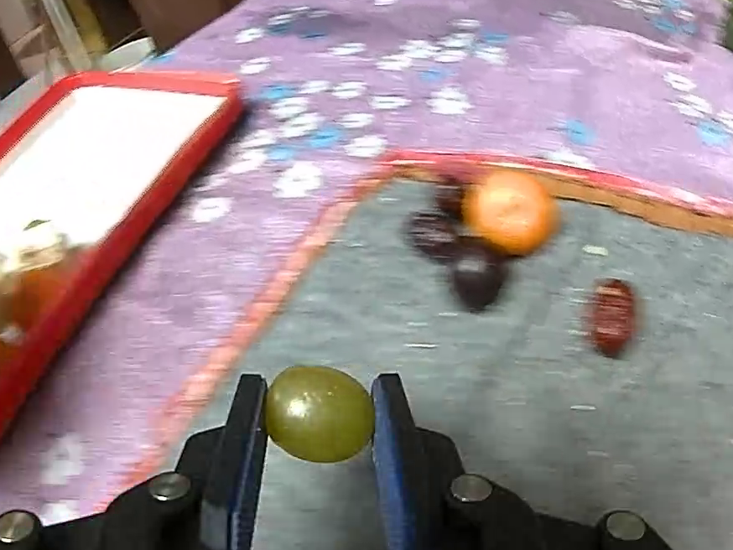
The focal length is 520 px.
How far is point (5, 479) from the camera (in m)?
0.192
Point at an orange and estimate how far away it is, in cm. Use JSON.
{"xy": [510, 210], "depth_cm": 19.3}
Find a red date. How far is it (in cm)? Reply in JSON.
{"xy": [612, 304], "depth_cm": 16.4}
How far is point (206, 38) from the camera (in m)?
0.476
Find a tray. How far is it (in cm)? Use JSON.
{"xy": [104, 149], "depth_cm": 35.9}
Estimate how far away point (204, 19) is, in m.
1.495
